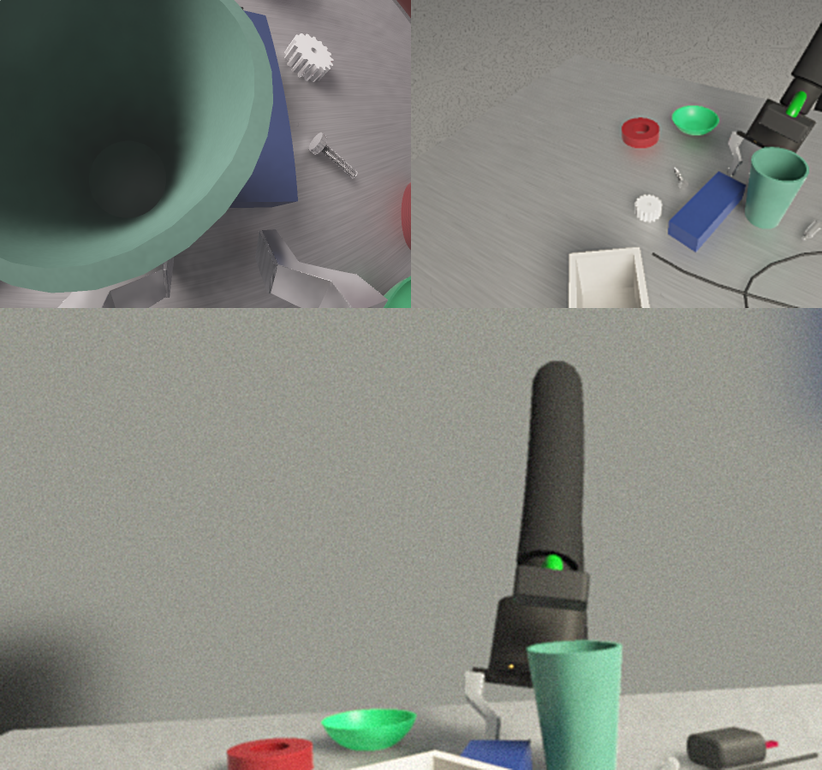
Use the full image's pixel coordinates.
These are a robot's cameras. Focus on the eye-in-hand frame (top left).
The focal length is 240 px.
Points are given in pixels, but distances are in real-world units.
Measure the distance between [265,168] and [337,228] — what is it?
3.09 inches

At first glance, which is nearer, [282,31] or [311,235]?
[311,235]

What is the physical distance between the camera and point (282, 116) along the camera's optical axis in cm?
11.7

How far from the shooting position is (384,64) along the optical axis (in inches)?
8.26

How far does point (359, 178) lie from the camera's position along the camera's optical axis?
150 millimetres

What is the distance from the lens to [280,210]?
0.426 ft

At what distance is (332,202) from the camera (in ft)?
0.455

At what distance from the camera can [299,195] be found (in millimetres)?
135

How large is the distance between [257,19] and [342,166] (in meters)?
0.114

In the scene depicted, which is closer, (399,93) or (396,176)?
(396,176)

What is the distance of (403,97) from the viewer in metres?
0.200

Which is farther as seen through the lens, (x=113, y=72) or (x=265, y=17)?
(x=265, y=17)

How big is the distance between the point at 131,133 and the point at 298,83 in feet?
0.414

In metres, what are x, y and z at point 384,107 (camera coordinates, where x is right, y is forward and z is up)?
(0.178, 0.183, 0.046)

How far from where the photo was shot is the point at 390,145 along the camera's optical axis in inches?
6.65

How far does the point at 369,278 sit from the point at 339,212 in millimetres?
62

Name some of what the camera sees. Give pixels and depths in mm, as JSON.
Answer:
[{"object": "cup", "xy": [91, 134], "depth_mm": 100}, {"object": "bolt", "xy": [321, 145], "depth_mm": 135}, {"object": "gear", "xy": [307, 59], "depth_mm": 151}]

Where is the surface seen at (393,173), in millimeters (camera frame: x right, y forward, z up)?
(165, 160, -17)
